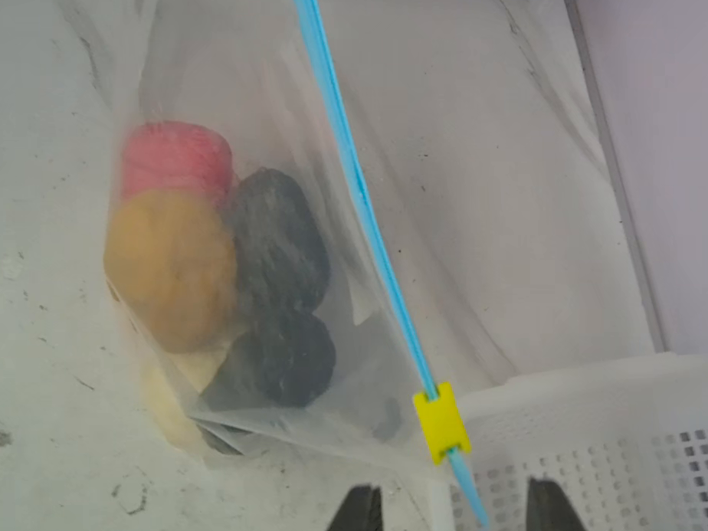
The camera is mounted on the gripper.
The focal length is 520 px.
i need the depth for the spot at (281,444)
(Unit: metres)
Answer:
approx. 0.389 m
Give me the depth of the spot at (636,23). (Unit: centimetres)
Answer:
approx. 53.4 cm
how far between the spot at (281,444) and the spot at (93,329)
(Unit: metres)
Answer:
approx. 0.147 m
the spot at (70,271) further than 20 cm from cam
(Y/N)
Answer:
Y
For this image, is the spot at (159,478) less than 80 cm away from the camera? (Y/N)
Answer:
Y
